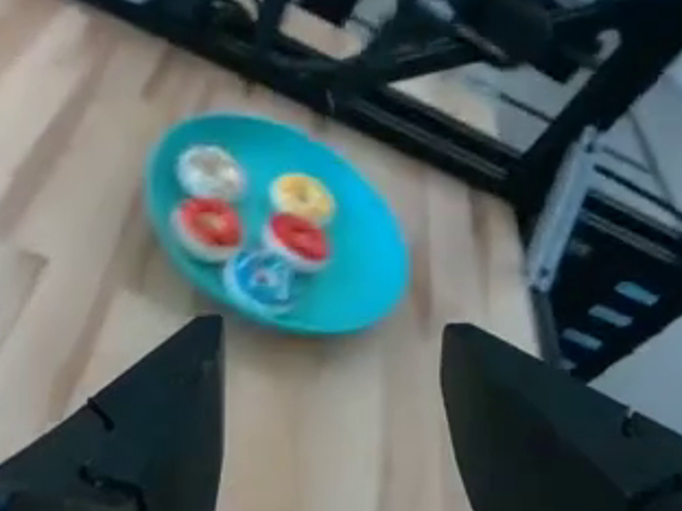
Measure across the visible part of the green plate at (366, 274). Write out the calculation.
True span ~ 20.6 cm
Opposite edges: (149, 155), (401, 295)
Span in pixels = sqrt((401 - 149)**2 + (295 - 155)**2) = 288 px
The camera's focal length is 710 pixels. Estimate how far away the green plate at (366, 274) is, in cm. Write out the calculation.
Distance from the camera = focal length * true span / span in pixels = 710 * 20.6 / 288 = 50.8 cm
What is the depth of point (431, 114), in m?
0.69
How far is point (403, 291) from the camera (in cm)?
54.8
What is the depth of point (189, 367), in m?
0.09
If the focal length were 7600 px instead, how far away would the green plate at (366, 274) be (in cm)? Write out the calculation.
Distance from the camera = focal length * true span / span in pixels = 7600 * 20.6 / 288 = 543.6 cm
